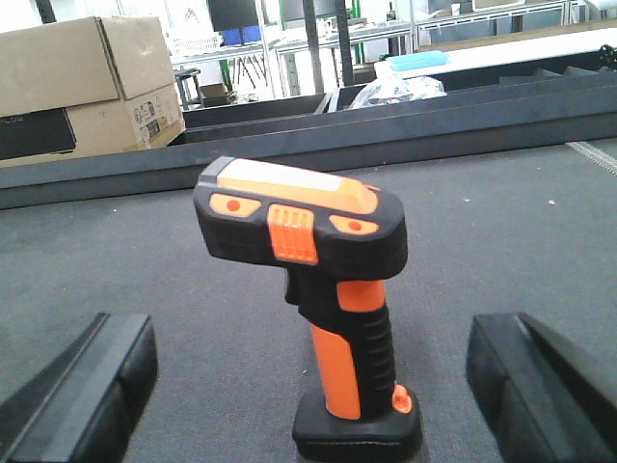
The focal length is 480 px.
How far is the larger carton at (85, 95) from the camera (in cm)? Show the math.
Actual size ≈ 23.3 cm
Edges: (76, 20), (93, 155)
Size in pixels = sqrt((93 - 76)^2 + (155 - 20)^2) = 136 px
Distance from the camera = focal length * actual size / size in pixels = 480 * 23.3 / 136 = 82.2 cm
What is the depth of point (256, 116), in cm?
168.0
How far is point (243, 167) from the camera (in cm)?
24.9
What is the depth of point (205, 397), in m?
0.37
